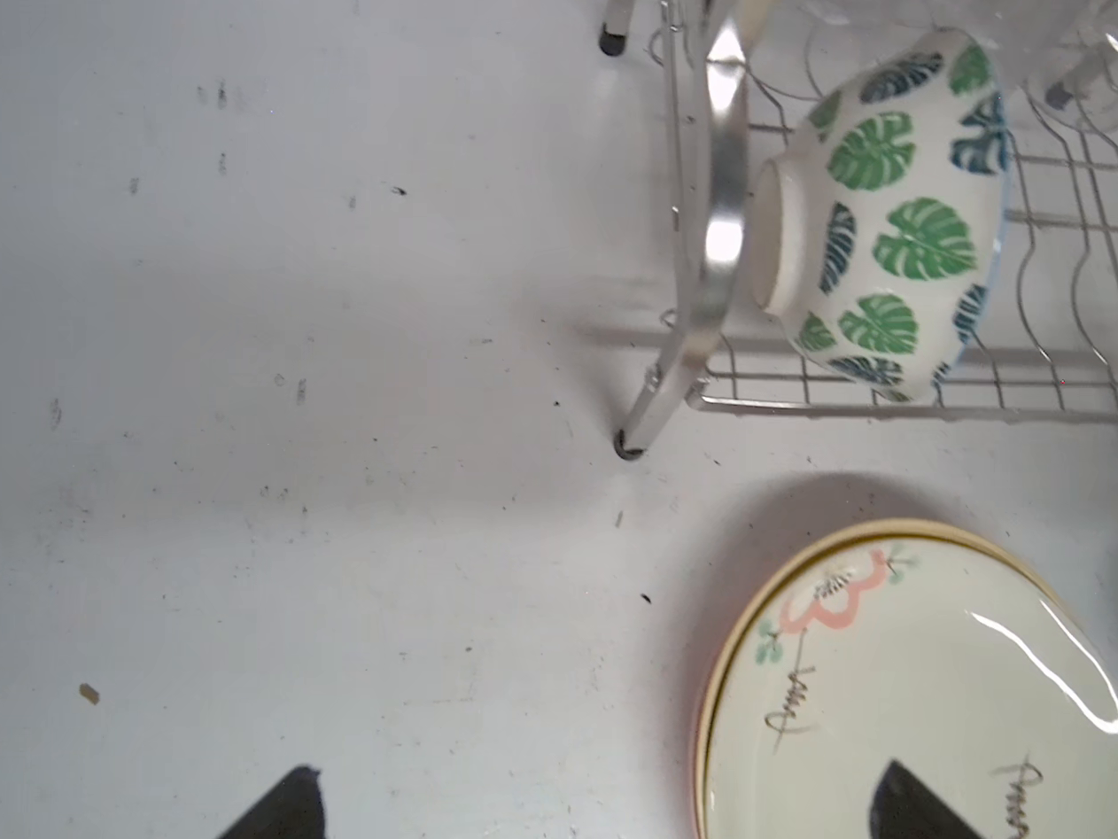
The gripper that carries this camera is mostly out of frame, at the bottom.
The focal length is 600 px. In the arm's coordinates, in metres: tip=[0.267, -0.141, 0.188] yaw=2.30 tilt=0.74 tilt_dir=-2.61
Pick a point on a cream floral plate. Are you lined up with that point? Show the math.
Cream floral plate: pixel (912, 655)
Going straight down, the gripper lands at: (513, 684)
Gap right in the picture ≈ 0.179 m
Gap up in the picture ≈ 0.011 m
Picture right, in the arm's axes = (cos(yaw), sin(yaw)) = (cos(2.30), sin(2.30)) = (-0.666, 0.746)
Picture up, in the arm's axes = (-sin(yaw), cos(yaw)) = (-0.746, -0.666)
Move = gap right * picture right + gap up * picture up = 0.179 * (-0.666, 0.746) + 0.011 * (-0.746, -0.666) = (-0.127, 0.126) m
Target = tip + move = (0.267, -0.141) + (-0.127, 0.126) = (0.140, -0.015) m
Distance to move = sqrt((-0.127)^2 + 0.126^2) = 0.179 m
Lined up (within 0.02 m)? 0.179 >= 0.02, so no
